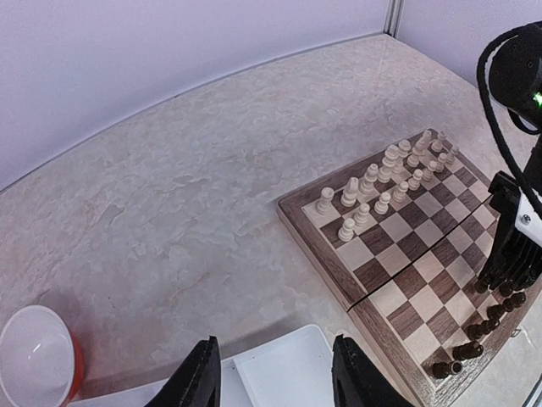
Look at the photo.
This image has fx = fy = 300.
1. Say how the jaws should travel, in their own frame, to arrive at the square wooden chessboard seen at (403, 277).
right 135mm; down 105mm; forward 157mm
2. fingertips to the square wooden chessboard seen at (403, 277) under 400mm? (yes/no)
yes
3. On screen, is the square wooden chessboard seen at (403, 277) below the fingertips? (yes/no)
no
